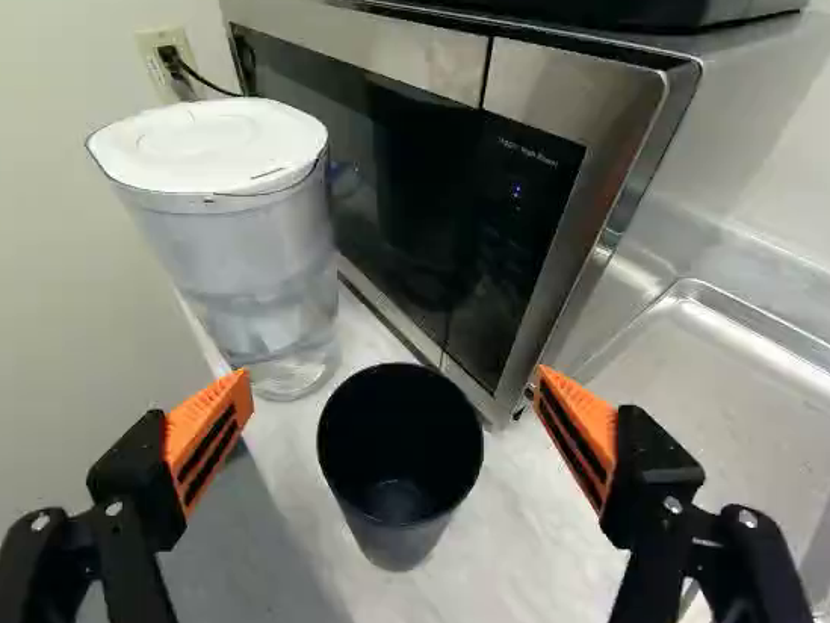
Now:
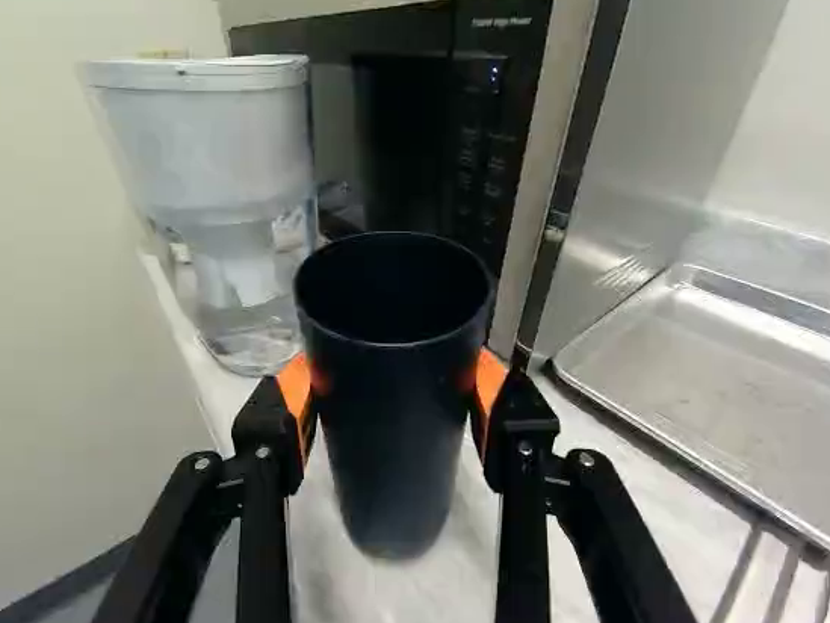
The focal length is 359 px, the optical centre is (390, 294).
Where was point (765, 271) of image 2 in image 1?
[769, 293]
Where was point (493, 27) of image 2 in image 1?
[519, 153]
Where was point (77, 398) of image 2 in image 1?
[111, 373]
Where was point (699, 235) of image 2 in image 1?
[715, 250]
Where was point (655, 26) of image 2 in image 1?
[686, 156]
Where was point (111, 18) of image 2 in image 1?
[100, 2]
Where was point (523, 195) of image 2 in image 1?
[535, 303]
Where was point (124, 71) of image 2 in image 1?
[153, 197]
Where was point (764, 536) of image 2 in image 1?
hidden
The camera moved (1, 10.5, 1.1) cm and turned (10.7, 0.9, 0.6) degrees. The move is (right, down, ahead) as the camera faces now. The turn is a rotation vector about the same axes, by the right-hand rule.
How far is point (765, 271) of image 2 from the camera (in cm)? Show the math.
In image 1: (769, 293)
Lens distortion: too large to triangulate
Depth by eye ≈ 43.3 cm
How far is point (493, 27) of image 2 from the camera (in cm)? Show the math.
In image 1: (519, 153)
Lens distortion: small
With the camera's turn undone = (519, 153) rotated by (-10.7, -0.9, -0.6) degrees = (505, 225)
Parallax in y = 225 - 27 = 198 px
Pixels from centre = 225 - 294 = -69 px
Depth = (focal length × move down - pixels from centre × move ahead) / parallax = (359 × 10.5 - (-69) × 1.1) / 198 = (3769.5 - (-75.9)) / 198 = 3845.4 / 198 = 19.4 cm
